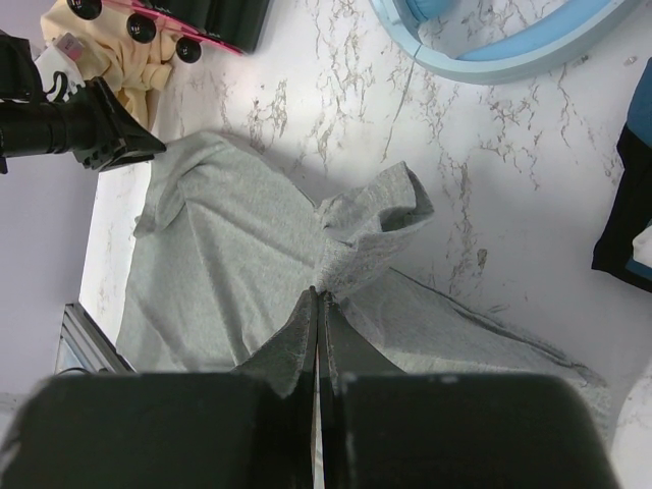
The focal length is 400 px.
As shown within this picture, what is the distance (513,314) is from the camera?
0.284 m

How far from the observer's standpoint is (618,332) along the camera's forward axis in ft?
0.806

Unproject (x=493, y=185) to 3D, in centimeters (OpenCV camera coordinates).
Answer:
(12.6, -4.4, 29.4)

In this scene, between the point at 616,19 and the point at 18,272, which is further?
the point at 18,272

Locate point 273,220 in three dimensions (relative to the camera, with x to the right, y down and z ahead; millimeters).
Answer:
(-55, -28, 438)

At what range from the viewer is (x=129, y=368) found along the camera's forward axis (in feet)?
2.164

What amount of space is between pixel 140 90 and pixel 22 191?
326 millimetres

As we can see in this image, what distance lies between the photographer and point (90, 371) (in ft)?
2.472

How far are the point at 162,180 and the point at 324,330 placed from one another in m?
0.547

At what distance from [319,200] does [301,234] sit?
0.041 m

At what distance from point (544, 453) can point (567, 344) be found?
11.00 inches

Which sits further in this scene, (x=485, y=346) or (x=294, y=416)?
(x=485, y=346)

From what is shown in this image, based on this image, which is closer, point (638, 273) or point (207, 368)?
point (638, 273)

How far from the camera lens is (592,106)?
0.255 meters

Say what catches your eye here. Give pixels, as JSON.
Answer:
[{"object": "grey cloth", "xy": [367, 219]}]

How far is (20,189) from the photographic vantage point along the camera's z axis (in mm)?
705

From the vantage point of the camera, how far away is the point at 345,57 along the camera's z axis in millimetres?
381

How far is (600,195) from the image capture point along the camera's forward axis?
252mm
